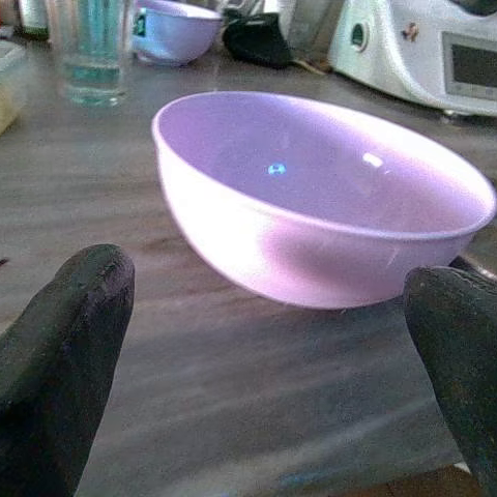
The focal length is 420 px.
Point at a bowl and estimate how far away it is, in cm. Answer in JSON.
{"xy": [372, 194], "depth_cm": 22.8}
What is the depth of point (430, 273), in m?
0.092
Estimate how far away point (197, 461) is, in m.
0.125
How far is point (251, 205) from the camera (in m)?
0.128
